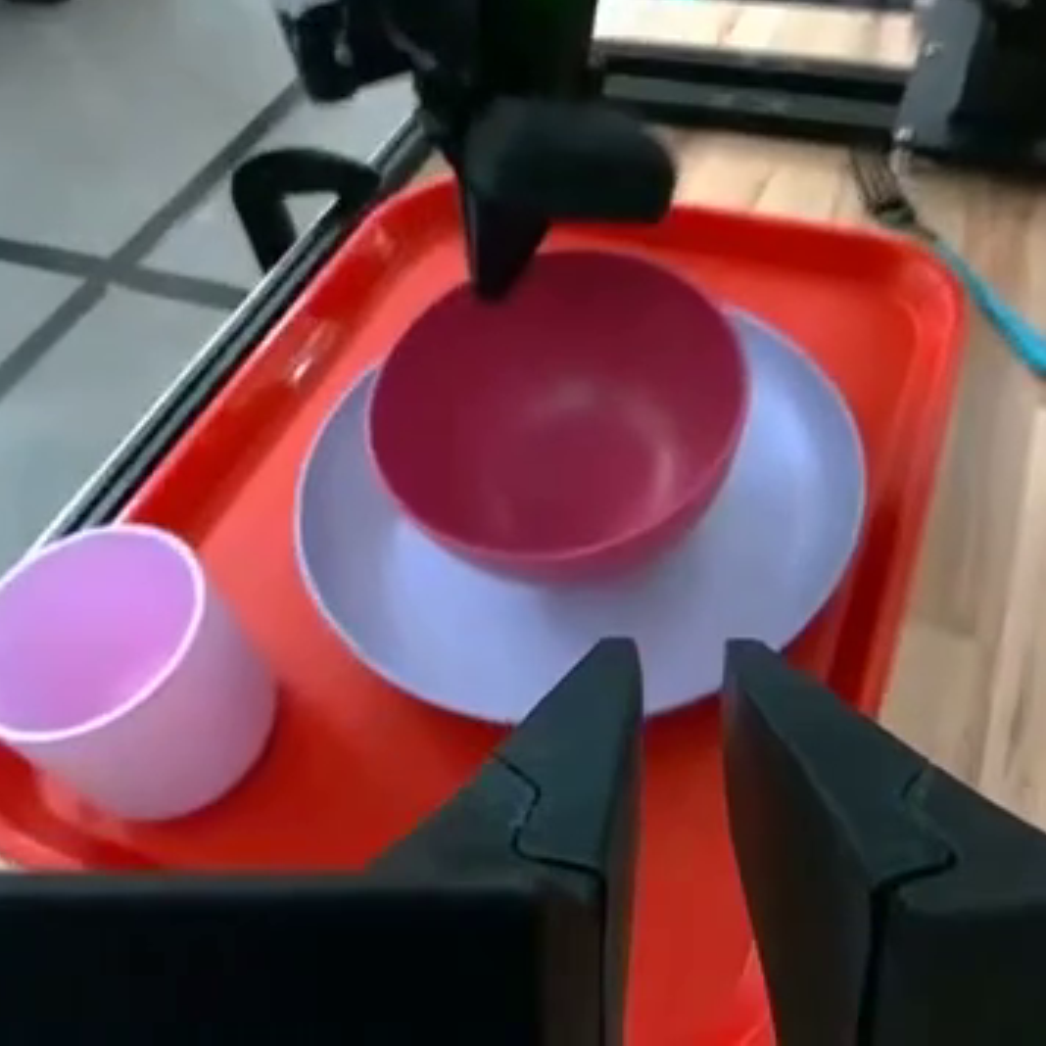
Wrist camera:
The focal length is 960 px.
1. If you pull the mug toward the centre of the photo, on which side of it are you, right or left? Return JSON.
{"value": "right"}
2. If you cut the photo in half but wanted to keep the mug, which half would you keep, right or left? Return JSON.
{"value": "left"}
